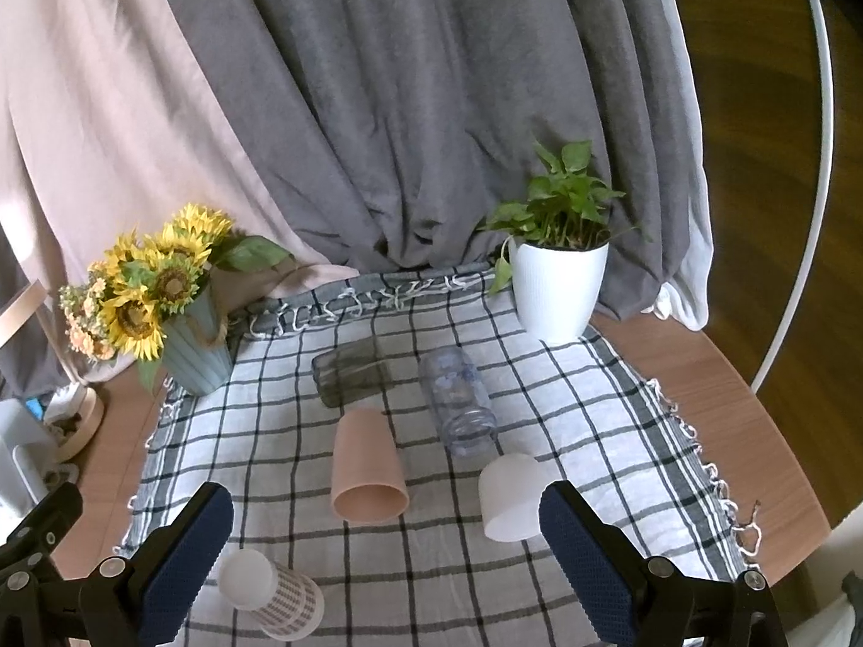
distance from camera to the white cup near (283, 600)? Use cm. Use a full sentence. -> From where the picture was taken, the white cup near (283, 600) is about 26.4 centimetres away.
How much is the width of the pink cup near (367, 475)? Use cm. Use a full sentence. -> The width across the pink cup near (367, 475) works out to 6.6 centimetres.
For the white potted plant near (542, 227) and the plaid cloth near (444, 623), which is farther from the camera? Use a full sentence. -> Comparing the white potted plant near (542, 227) with the plaid cloth near (444, 623), the object at greater depth is the white potted plant.
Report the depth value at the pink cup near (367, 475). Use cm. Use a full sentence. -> The pink cup near (367, 475) sits 34.3 centimetres from the camera.
